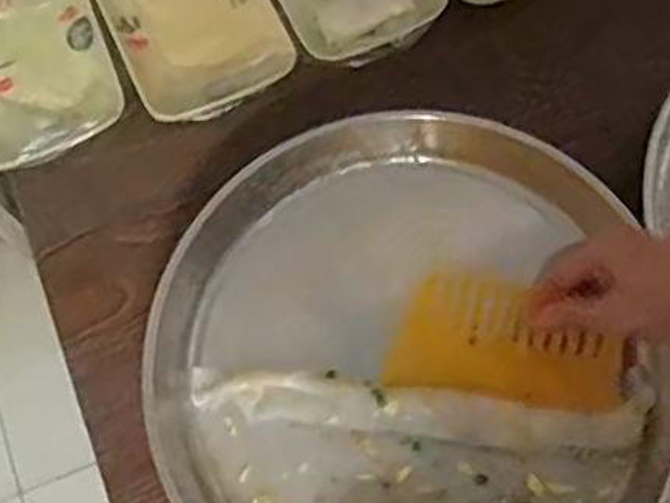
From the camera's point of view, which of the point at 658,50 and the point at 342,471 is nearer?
the point at 342,471

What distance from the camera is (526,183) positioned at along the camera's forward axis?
24.37 inches

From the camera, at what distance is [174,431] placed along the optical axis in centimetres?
57.1

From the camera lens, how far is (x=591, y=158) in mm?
703

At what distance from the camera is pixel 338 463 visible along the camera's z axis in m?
0.585

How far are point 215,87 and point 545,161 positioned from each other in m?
0.252

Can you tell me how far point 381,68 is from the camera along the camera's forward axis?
2.305 feet

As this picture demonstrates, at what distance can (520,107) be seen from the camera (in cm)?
70.5

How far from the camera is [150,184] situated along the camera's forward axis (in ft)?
2.104

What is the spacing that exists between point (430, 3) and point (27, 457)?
967 millimetres

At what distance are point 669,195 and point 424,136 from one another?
183mm

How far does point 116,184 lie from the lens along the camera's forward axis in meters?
0.638

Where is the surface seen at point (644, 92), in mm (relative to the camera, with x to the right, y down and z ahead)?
(249, -129, 689)

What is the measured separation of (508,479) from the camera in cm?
58.0

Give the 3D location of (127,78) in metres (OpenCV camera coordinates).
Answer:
(-0.154, -0.129, 0.645)

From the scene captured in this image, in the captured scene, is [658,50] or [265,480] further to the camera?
[658,50]

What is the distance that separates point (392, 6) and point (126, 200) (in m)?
0.250

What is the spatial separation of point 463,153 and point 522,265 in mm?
98

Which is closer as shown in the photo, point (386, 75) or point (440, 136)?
point (440, 136)

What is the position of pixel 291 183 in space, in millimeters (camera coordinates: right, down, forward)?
(-31, -50, 628)

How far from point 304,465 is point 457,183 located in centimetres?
23.2
